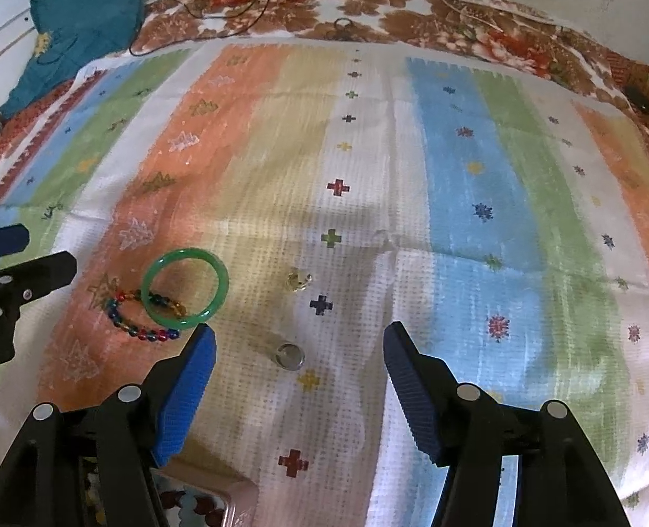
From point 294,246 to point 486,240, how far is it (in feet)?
0.564

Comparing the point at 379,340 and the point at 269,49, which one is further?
the point at 269,49

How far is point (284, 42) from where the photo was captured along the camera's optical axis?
0.474 meters

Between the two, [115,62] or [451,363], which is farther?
[115,62]

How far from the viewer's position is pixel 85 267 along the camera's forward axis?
25.1 cm

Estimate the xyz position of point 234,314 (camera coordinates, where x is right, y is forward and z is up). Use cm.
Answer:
(-6.7, 23.5, -3.9)

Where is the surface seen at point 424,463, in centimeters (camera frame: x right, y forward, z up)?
(6.8, 17.7, -13.2)

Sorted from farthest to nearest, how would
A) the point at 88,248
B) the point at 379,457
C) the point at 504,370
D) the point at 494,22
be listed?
the point at 494,22 → the point at 88,248 → the point at 504,370 → the point at 379,457

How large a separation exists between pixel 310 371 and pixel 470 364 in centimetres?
11.7

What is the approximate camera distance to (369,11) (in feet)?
1.720

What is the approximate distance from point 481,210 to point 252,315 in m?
0.228

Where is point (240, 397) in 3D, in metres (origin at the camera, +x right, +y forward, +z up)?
(-0.057, 0.204, -0.093)

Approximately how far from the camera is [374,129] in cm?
33.8

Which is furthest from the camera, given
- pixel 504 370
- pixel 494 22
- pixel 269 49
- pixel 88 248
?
pixel 494 22

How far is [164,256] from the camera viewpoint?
0.845 ft

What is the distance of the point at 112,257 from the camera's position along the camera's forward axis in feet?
0.850

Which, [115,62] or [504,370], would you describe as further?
[115,62]

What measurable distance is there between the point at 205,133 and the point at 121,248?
17.0 centimetres

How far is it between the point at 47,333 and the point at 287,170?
0.286 meters

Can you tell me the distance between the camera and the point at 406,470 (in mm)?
174

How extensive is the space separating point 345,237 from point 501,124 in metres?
0.294

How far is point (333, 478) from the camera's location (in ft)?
0.563

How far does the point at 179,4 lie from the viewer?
587 millimetres
